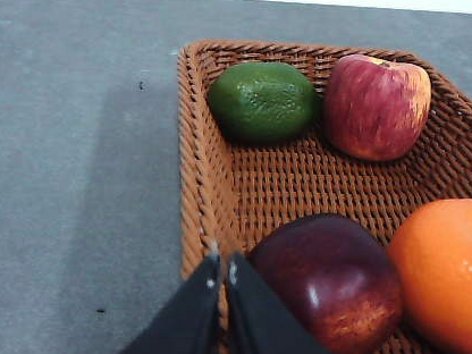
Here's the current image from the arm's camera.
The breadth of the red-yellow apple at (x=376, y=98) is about 68 mm.
